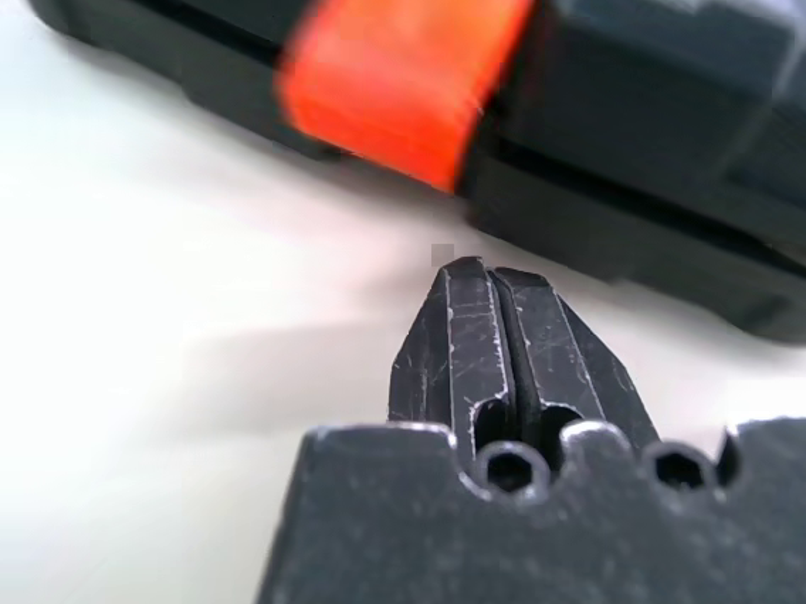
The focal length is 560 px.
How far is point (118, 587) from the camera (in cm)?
8.6
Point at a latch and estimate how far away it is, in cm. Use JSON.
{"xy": [405, 61], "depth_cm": 8.5}
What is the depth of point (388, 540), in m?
0.044
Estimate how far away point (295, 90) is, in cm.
8.9
